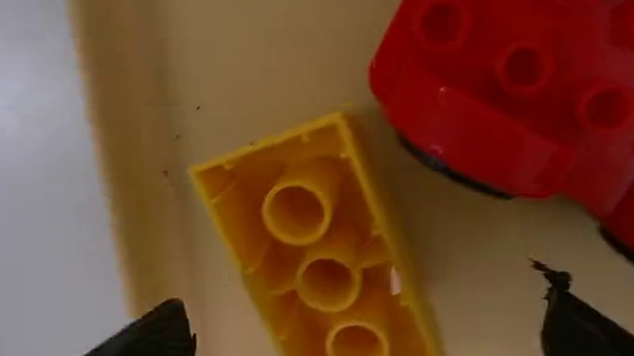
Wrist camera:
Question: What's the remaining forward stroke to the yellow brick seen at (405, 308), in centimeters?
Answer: About 0.6 cm.

